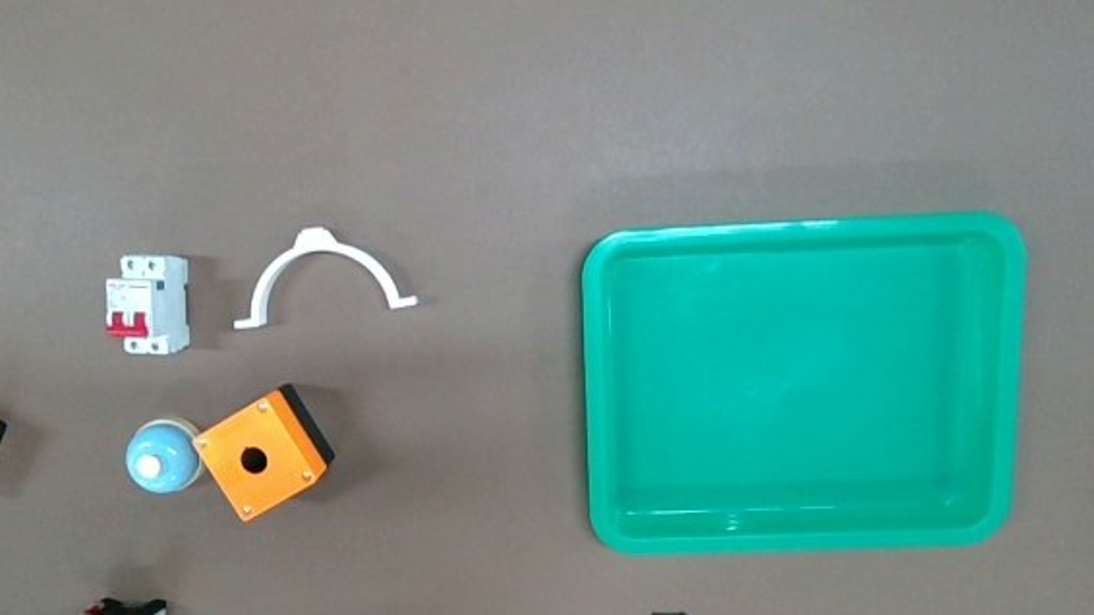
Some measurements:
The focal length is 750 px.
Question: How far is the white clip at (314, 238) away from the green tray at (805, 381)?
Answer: 41.6 cm.

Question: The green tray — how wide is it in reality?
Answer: 33.0 cm.

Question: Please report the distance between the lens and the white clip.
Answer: 60.2 cm.

